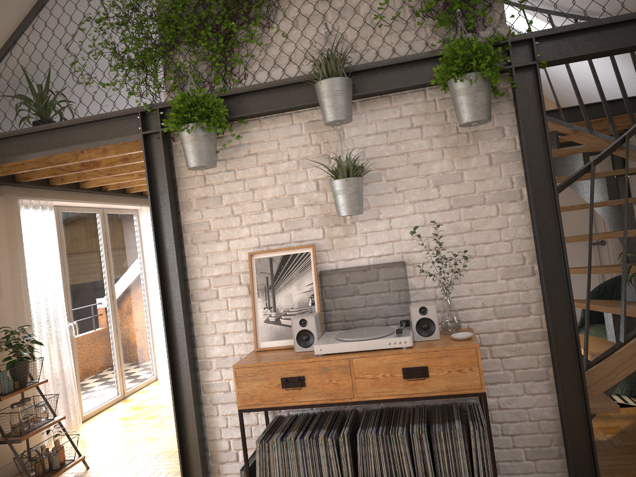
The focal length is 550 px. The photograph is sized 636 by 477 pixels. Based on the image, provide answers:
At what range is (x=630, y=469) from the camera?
3206 millimetres

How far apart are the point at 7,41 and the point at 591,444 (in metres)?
4.32

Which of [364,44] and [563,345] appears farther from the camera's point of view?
[364,44]

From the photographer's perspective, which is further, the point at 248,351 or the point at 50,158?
the point at 50,158

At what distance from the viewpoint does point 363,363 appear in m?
2.76

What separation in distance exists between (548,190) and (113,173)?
373 cm

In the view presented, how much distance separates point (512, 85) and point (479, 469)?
1979 mm

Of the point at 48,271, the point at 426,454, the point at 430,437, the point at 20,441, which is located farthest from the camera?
the point at 48,271

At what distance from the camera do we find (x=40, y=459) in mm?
3908

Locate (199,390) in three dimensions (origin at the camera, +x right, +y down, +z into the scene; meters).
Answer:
(-0.74, 1.09, 3.42)

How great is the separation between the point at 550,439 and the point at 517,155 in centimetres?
157

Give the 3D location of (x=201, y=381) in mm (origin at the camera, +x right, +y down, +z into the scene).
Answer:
(-723, 1030, 3415)

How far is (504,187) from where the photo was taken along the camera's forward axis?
10.1 feet

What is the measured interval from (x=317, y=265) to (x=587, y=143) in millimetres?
3104

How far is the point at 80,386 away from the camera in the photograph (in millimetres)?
5699

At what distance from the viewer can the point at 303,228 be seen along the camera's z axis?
10.8 ft

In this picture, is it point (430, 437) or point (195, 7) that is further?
point (195, 7)

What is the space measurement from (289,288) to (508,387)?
135 cm

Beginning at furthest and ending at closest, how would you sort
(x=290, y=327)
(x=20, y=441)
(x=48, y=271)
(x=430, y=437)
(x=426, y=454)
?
(x=48, y=271) → (x=20, y=441) → (x=290, y=327) → (x=430, y=437) → (x=426, y=454)

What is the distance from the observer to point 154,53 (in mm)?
3448

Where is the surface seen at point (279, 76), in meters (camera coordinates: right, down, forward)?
(-0.23, -0.84, 3.33)

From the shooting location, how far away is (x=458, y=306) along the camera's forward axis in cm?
312

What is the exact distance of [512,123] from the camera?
3.08 m
